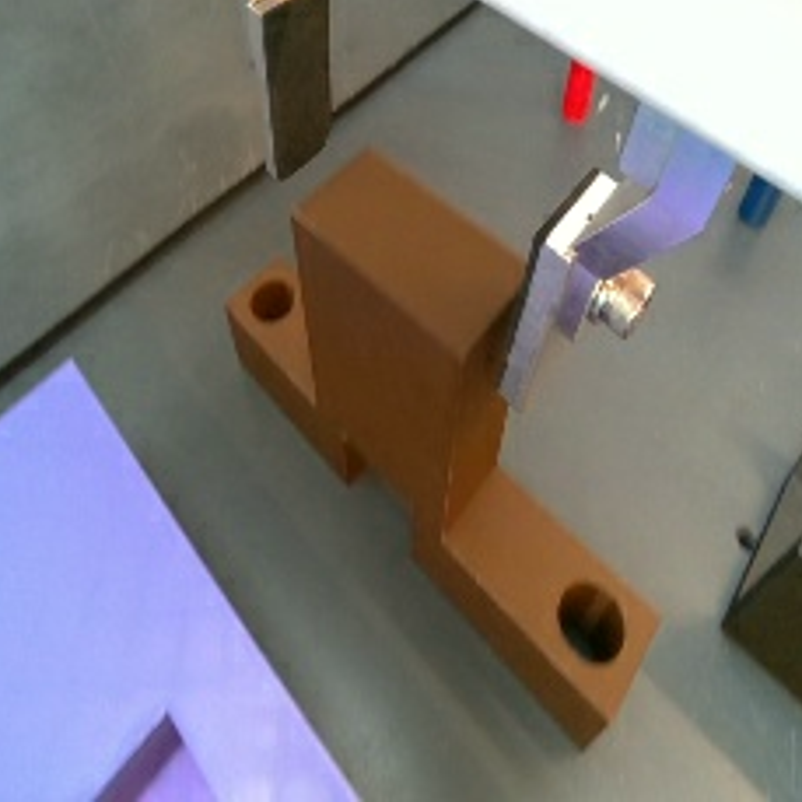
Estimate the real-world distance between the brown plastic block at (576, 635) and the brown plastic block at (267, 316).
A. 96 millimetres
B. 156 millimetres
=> B.
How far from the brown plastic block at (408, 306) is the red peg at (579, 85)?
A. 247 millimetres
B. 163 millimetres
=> A.
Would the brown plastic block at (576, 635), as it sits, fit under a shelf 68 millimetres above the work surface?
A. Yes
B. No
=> A.
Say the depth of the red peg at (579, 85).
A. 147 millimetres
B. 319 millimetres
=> B.
